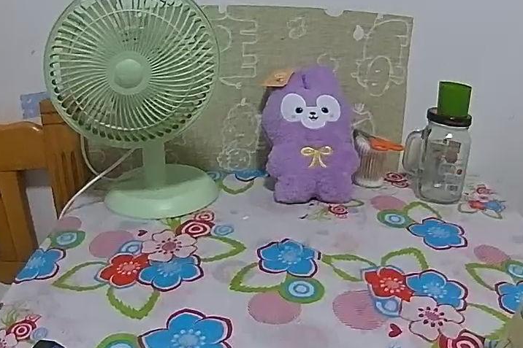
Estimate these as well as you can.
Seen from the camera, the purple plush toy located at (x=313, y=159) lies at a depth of 65cm.
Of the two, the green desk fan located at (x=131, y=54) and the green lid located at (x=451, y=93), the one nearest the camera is the green desk fan.
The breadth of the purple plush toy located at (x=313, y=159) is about 13cm.
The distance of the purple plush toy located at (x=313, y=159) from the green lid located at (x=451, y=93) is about 23cm.
